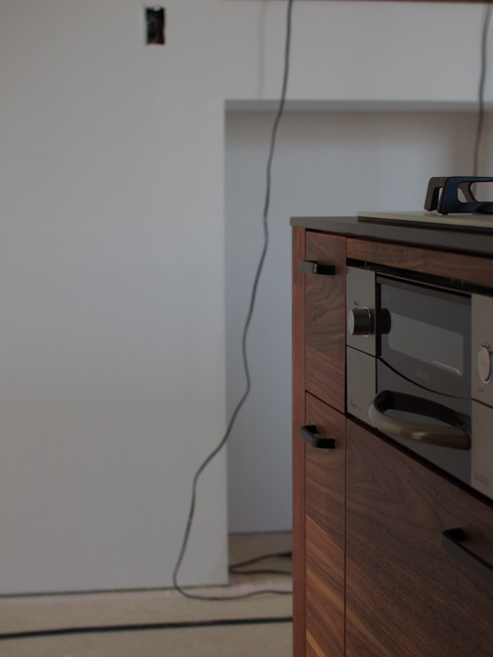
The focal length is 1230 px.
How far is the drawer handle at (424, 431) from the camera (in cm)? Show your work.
Edges: (367, 411), (469, 434)
Actual size ~ 10.6 cm
Size in the image = sqrt((469 - 367)**2 + (434 - 411)**2) = 105 px
Depth = focal length * actual size / size in the image = 1230 * 10.6 / 105 = 124.2 cm
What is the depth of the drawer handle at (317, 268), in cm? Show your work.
Edges: (298, 265), (335, 270)
Actual size ~ 4.8 cm
Size in the image = sqrt((335 - 298)**2 + (270 - 265)**2) = 37 px
Depth = focal length * actual size / size in the image = 1230 * 4.8 / 37 = 159.6 cm
